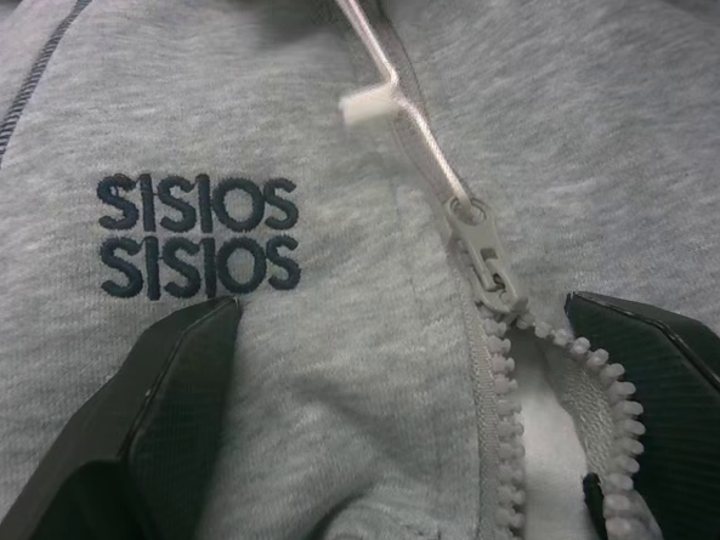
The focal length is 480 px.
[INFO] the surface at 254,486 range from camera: 8 cm
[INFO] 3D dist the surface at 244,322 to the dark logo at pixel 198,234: 2 cm
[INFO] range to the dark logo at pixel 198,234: 10 cm
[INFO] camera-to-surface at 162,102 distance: 11 cm
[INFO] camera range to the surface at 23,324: 9 cm
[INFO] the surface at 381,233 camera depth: 11 cm
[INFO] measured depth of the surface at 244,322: 10 cm
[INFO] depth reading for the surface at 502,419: 9 cm
